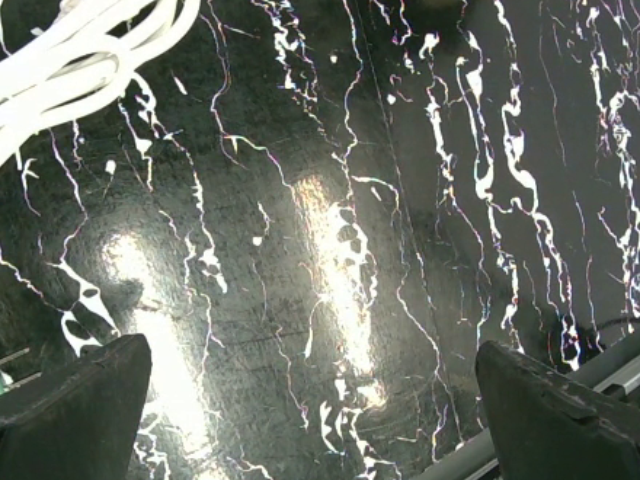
Which is at less depth: the point at [58, 0] or the point at [492, 232]?
=> the point at [58, 0]
Is the point at [377, 339] further away from the camera than the point at [9, 384]? True or false?
=> true
camera distance: the point at [546, 136] less than the point at [51, 296]? True or false?
=> false
What is the distance between the point at [51, 296] and the point at [9, 384], measured point to point? I need it in inches. Roughly is fine.
=> roughly 2 inches
Distance of the point at [83, 72] from the lens? I need it in inches. Roughly is fine.
=> roughly 10 inches
Could you work out the distance between the point at [492, 232] and the point at [83, 72]? I need it in inches. Roughly is fine.
=> roughly 12 inches
